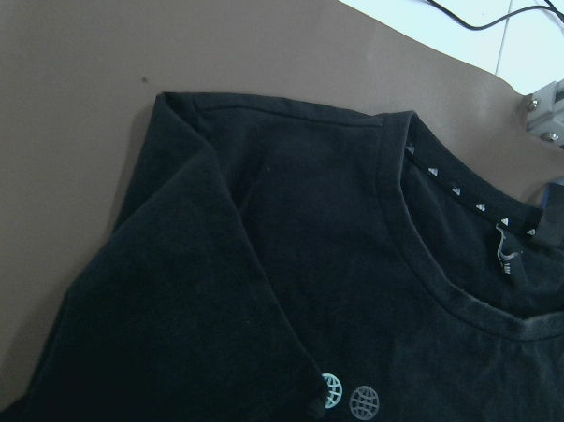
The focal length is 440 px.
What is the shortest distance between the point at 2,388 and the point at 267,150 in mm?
174

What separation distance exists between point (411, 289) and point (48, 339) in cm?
19.3

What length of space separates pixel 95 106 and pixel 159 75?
4.0cm

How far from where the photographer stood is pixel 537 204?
11.91 inches

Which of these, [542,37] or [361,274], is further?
[542,37]

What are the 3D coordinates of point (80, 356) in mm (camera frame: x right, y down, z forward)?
(-92, 67, 200)

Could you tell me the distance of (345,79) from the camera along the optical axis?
286 millimetres

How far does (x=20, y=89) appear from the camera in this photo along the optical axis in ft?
0.757

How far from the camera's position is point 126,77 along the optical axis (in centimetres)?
24.8

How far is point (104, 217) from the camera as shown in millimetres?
226

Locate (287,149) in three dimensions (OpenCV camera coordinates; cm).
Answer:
(0.3, -3.6, 25.7)

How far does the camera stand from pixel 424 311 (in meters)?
0.257

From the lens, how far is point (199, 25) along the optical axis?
267 mm

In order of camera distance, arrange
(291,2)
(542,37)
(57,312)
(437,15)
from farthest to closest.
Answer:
(542,37)
(437,15)
(291,2)
(57,312)

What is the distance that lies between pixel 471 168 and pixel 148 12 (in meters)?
0.230

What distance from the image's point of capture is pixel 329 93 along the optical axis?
281mm

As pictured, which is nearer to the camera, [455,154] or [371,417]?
[371,417]

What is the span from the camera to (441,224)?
0.274 metres

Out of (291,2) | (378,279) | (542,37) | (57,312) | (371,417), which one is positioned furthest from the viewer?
(542,37)

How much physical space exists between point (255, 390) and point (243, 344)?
0.077 feet

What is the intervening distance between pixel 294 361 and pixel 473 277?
0.128 meters

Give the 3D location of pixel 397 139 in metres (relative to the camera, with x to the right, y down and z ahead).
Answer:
(0.072, -0.045, 0.272)

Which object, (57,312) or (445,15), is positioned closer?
(57,312)
